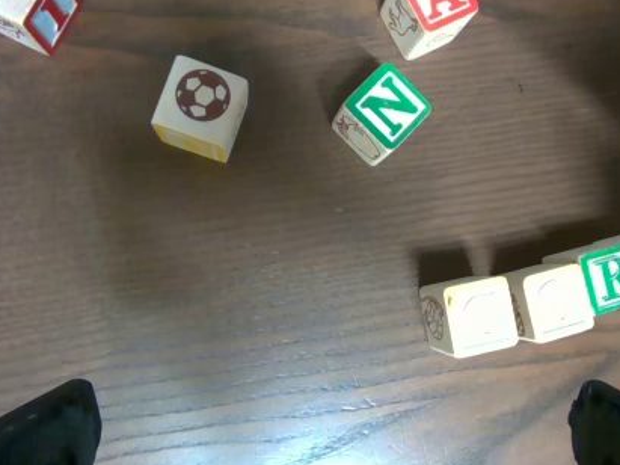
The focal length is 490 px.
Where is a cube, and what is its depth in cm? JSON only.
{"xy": [201, 107], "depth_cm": 19.3}
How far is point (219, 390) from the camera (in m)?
0.214
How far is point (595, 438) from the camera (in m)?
0.084
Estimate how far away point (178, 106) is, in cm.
19.1
